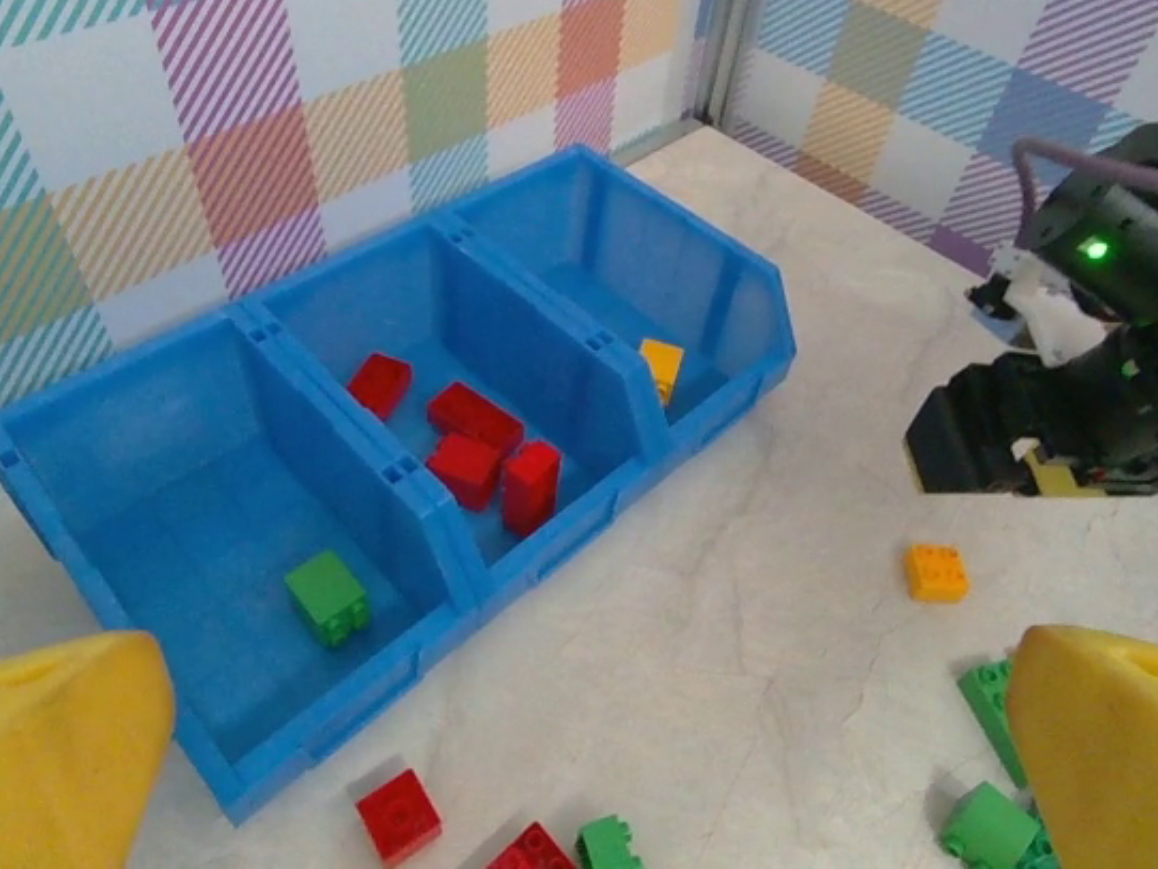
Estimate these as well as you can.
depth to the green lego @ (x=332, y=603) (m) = 0.473
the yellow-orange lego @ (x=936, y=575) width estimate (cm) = 3.7
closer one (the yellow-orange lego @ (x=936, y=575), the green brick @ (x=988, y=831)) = green brick
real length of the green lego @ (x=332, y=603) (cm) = 4.7
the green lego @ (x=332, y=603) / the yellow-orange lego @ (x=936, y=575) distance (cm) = 37.8
